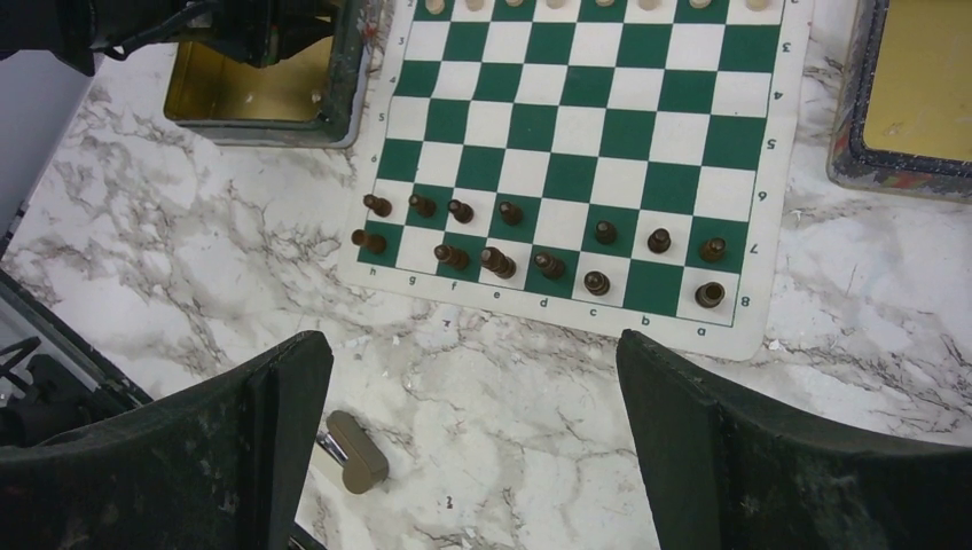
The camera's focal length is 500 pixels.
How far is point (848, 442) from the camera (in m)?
0.064
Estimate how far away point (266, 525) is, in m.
0.108
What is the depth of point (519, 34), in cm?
41.1
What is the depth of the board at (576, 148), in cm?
39.5
